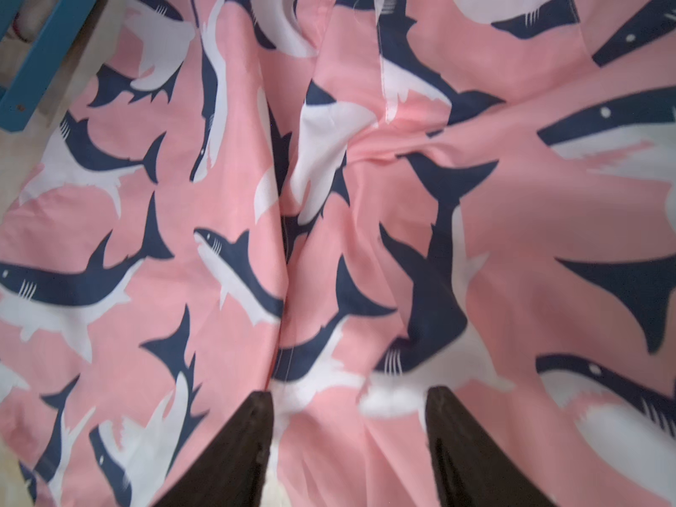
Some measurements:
Let me know the depth of point <167, 468>. In mm, please. Tell me briefly. Roughly 191 millimetres.
Calculate the distance from point <269, 274> to point <94, 346>. In mm, please. Answer in a sentence. I'd say 171 millimetres.
is the camera less than 70 millimetres away from point <611, 343>
True or false? False.
Point <94, 346> closer than point <416, 224>? True or false? False.
Please estimate how far point <416, 224> lies from point <167, 468>. In mm, please. Tell me briefly. Somewhere around 219 millimetres.
How far from the camera would you say point <269, 274> is? In mm, please. Tell me briefly. About 175 millimetres from the camera.
